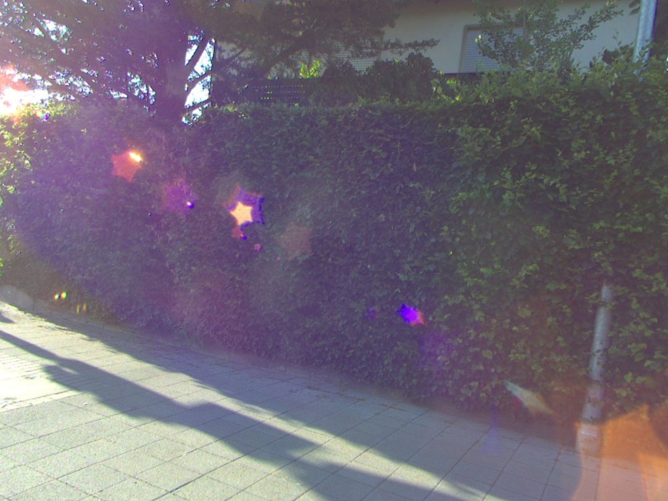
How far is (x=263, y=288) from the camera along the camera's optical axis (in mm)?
6323

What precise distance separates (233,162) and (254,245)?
934 mm

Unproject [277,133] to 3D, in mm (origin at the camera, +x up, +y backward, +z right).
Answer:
(1218, -6248, -617)

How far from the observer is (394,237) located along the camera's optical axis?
566 centimetres

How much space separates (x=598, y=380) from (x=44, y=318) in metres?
7.12

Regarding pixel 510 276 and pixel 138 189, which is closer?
pixel 510 276

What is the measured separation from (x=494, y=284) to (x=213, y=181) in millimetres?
3286

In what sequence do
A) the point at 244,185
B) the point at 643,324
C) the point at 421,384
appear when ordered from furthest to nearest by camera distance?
the point at 244,185 > the point at 421,384 > the point at 643,324

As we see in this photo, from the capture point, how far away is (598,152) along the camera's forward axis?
193 inches

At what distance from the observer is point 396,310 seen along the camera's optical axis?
5701 millimetres

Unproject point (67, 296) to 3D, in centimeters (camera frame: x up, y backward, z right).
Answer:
(-64, -802, -385)

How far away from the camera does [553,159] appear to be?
16.4 ft

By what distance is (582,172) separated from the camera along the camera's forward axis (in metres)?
4.87

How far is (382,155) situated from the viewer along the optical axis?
5661 mm

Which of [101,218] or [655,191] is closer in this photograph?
[655,191]

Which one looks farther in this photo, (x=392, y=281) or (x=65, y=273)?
(x=65, y=273)

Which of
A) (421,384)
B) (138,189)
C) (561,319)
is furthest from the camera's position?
(138,189)

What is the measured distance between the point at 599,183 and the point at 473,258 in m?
1.18

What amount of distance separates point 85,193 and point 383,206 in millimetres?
4183

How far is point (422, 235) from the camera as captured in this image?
5503 millimetres

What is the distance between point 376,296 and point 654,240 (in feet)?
7.83

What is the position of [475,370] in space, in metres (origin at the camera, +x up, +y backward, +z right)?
(-1.06, -5.28, 1.29)

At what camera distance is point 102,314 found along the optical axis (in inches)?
297
